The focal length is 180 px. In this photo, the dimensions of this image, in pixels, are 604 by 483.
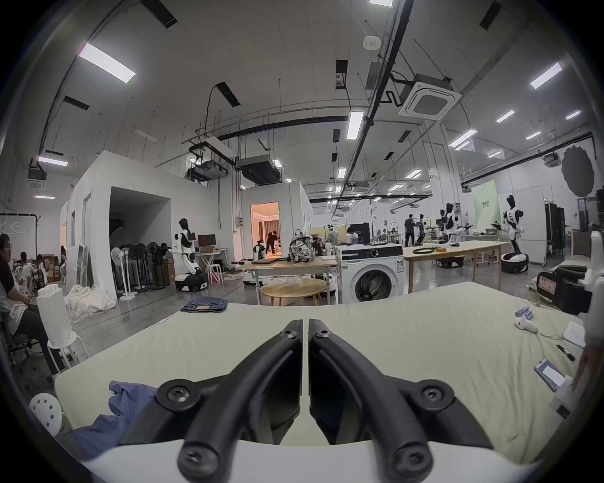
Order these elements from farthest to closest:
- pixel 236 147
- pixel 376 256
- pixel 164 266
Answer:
pixel 236 147 > pixel 164 266 > pixel 376 256

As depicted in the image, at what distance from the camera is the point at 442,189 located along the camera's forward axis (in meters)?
5.200

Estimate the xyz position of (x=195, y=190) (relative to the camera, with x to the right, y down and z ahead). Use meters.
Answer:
(-3.630, -1.766, 5.259)

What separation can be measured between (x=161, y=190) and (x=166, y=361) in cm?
508.7

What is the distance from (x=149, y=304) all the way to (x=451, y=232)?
22.033 ft

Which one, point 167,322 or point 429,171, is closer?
point 167,322

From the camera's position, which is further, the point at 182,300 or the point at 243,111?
the point at 243,111

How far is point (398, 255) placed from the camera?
1.473 m

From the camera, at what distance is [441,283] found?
2.704m

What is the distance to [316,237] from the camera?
301.4 cm

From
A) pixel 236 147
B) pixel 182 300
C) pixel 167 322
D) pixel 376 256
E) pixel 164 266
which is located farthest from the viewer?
pixel 236 147

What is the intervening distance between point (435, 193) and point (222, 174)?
8075 millimetres

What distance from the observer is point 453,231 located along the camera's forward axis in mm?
3394

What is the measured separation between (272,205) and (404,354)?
691.2cm

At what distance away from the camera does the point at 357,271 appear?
4.994 ft

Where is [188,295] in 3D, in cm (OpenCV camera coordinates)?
(-230.3, 107.5, 307.2)

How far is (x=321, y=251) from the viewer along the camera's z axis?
116.37 inches

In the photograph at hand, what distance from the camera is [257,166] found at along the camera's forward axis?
17.331 feet

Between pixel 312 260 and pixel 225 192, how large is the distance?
18.499 feet

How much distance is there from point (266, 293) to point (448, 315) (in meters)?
1.601

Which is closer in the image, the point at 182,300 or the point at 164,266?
the point at 182,300

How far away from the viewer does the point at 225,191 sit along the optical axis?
241.23 inches

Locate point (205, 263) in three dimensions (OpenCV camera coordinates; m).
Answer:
(-2.523, 0.569, 4.221)
